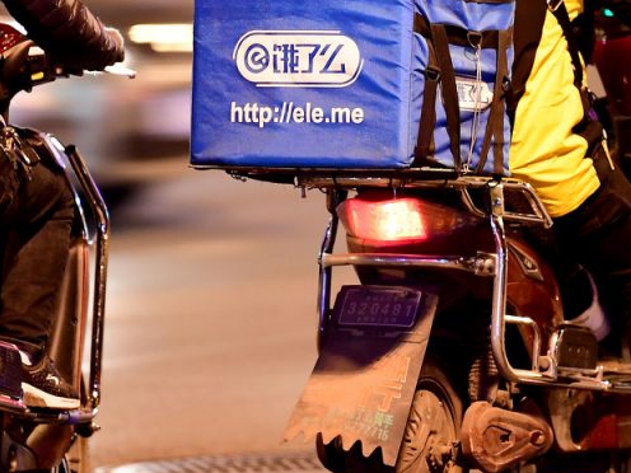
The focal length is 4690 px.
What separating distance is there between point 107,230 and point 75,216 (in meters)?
0.12

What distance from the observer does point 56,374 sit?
12.0 m

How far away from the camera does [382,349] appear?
1147 centimetres

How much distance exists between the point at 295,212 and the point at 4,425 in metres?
15.0

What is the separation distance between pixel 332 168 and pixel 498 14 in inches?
23.5

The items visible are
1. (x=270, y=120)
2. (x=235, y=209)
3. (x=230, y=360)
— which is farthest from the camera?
(x=235, y=209)

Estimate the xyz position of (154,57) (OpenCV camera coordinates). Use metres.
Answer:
(-0.81, -0.90, 23.48)

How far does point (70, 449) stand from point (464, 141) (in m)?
2.23

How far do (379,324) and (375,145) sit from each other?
0.74 meters

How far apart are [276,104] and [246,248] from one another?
12685 mm

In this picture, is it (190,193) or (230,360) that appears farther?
(190,193)

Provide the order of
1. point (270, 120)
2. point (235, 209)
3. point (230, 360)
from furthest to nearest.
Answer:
point (235, 209), point (230, 360), point (270, 120)

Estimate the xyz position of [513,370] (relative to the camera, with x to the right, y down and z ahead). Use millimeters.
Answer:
(489, 332, 11628)

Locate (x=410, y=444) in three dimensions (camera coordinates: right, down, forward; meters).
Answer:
(0.23, 0.51, 11.62)

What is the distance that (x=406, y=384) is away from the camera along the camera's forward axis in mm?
11334

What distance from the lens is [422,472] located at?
38.5 ft

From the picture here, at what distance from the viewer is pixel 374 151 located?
36.0ft

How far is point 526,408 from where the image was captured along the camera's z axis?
12.0 m

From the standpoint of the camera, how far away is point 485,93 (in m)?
11.3

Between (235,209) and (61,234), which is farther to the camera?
(235,209)

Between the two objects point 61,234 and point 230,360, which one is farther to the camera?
point 230,360

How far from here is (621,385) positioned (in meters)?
12.3

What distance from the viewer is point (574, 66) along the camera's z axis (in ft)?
39.7
